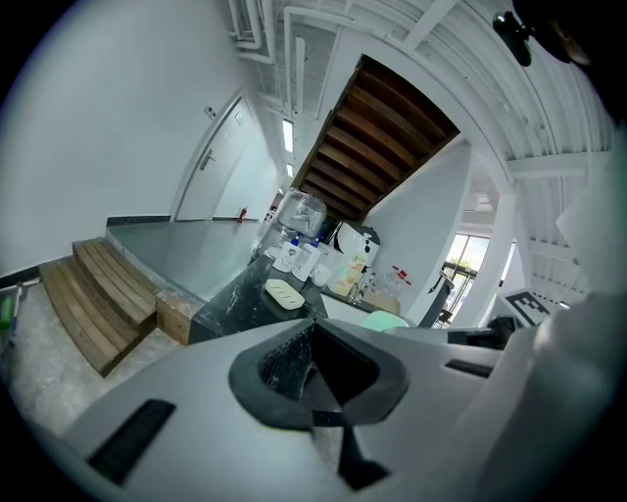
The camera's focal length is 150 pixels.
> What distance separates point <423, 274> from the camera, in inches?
That's 43.0 inches.
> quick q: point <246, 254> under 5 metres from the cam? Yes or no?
Yes.
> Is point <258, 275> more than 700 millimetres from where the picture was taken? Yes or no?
No.
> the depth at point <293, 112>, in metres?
Depth: 1.954 metres.
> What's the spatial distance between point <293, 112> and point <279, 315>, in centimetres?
Estimated: 297.0 centimetres.
